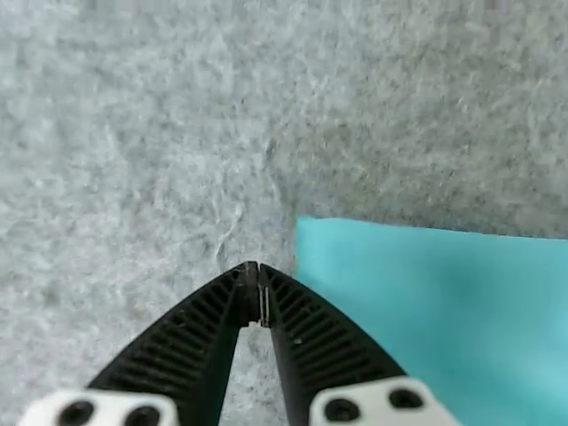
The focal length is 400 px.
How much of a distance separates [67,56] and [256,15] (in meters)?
0.06

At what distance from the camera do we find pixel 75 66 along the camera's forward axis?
124 millimetres

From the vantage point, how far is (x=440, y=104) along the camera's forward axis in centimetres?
13.0

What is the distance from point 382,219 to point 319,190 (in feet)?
0.08

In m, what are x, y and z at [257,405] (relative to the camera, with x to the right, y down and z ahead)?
(-0.006, 0.076, 0.157)

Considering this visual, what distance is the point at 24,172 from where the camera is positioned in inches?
5.22

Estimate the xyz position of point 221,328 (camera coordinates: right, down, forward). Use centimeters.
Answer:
(-1.3, 3.0, 10.0)

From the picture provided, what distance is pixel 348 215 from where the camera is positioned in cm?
13.8

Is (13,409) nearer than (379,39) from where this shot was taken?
No

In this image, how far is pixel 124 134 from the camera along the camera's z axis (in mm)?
130

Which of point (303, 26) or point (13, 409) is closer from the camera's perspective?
point (303, 26)

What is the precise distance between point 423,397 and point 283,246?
2.91 inches

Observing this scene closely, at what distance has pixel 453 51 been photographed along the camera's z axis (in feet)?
0.41

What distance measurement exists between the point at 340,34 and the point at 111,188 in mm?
88

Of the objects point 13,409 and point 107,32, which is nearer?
point 107,32

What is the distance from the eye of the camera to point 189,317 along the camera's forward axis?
0.337ft

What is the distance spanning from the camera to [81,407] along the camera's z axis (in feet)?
0.24

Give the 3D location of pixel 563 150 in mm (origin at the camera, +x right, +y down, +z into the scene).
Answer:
(97, -19, 135)

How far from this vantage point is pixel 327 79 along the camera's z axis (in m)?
0.13

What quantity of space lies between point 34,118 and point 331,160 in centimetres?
9.6

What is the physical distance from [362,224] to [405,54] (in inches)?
2.21
